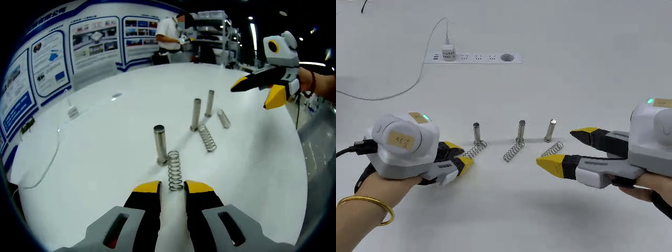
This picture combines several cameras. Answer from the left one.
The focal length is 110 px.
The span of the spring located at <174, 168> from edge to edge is 1.7 cm.
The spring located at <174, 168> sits 14.0 cm from the camera.
